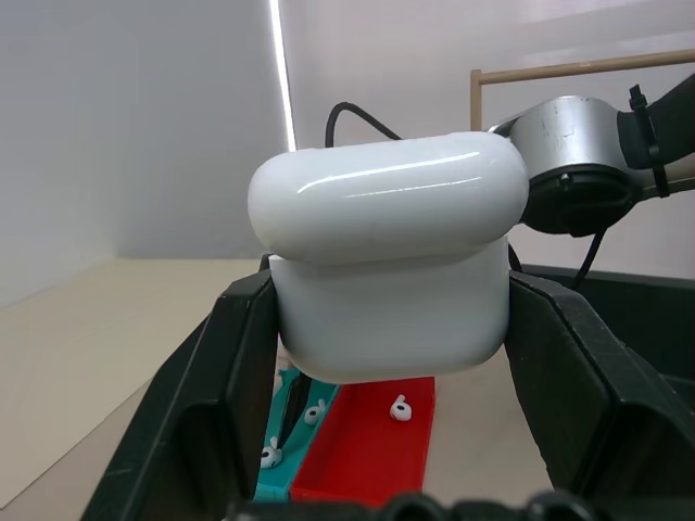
How far back from the lens is the white case at pixel column 390, row 254? Reply in plain English.
=> The white case at pixel column 390, row 254 is at a depth of 8.0 centimetres.
What depth does the camera see the spot at column 426, row 479 at? Reply in plain English.
=> From the viewpoint of this photo, the spot at column 426, row 479 is 28.2 centimetres away.
What is the direct line distance between the white case at pixel column 390, row 254 and the spot at column 283, row 306? Reply in plain English.
=> The estimated distance from the spot at column 283, row 306 to the white case at pixel column 390, row 254 is 2.8 centimetres.
What margin of depth does the spot at column 297, row 452 have over the spot at column 283, row 306? Reply in plain English.
=> The range offset of the spot at column 297, row 452 beyond the spot at column 283, row 306 is 22.7 centimetres.
Estimate how far from the lens the spot at column 545, row 212 is. Reply in plain English.
=> The distance from the camera to the spot at column 545, row 212 comes out to 26.0 centimetres.
What is the depth value of the spot at column 342, row 378? Reply in plain English.
=> In camera coordinates, the spot at column 342, row 378 has a depth of 9.7 centimetres.
